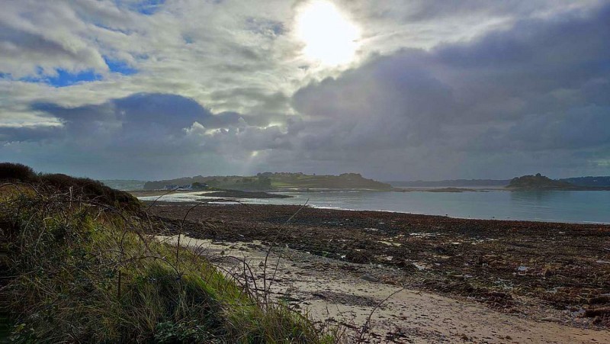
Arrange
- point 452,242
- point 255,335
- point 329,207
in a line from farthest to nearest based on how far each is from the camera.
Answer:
point 329,207, point 452,242, point 255,335

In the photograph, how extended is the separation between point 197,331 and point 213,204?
4640 cm

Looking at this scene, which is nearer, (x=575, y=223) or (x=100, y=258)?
(x=100, y=258)

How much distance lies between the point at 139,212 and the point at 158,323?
1076 cm

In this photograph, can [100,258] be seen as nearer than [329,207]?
Yes

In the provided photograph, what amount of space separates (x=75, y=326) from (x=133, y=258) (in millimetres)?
972

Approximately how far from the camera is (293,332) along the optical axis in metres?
3.86

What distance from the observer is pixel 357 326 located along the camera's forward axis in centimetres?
552

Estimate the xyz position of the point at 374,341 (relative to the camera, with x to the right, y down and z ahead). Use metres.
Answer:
(0.90, 2.20, 4.97)

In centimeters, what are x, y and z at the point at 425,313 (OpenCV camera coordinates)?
(205, 241, 653)

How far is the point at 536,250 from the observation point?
16.0 m

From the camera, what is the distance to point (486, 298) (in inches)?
312

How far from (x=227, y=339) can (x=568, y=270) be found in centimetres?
1172

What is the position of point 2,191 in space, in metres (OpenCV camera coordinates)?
(-7.69, 0.48, 9.73)

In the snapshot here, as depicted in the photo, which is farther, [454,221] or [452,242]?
[454,221]

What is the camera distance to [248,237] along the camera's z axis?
16469 mm

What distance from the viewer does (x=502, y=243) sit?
1795 centimetres

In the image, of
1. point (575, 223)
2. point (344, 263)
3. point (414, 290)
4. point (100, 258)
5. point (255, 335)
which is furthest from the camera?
point (575, 223)

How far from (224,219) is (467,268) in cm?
1891

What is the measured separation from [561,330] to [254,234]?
12.9m

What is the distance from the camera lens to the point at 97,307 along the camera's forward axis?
4.77 meters

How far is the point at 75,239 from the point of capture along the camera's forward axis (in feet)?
21.2

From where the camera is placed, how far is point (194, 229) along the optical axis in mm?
17141
